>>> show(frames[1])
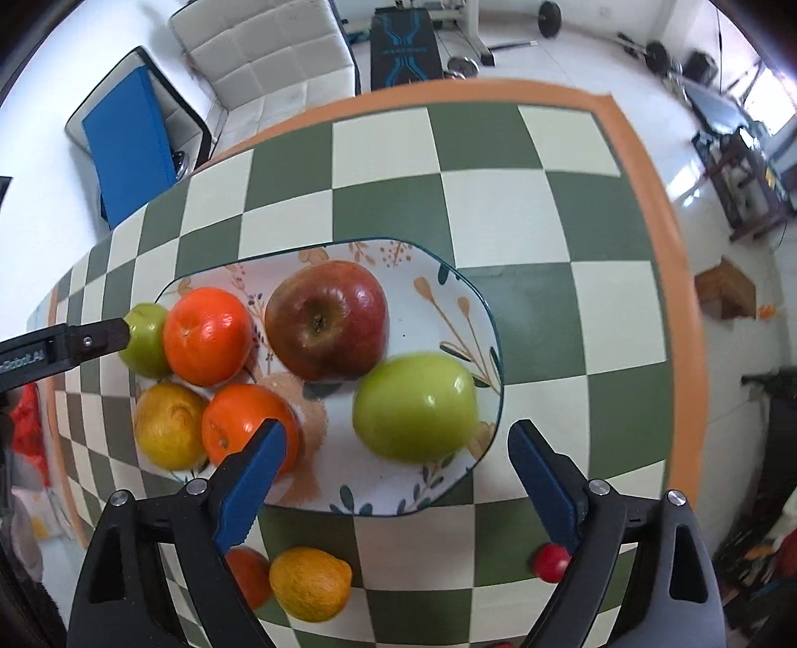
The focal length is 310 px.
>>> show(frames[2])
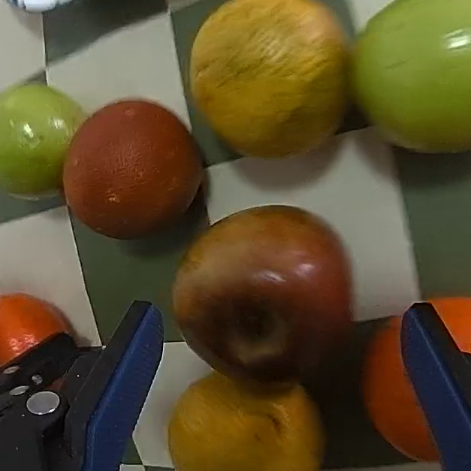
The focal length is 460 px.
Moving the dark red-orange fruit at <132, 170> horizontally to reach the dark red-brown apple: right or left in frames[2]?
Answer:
right
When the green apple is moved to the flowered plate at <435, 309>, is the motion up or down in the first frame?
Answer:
up
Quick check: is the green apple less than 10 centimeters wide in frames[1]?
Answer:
yes
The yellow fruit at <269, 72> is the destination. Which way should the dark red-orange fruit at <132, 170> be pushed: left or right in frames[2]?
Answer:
right
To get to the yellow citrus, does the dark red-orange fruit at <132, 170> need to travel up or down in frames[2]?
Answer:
down
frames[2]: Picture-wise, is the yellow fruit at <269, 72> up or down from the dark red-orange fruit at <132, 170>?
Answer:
up
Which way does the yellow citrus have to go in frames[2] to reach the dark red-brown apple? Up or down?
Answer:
up
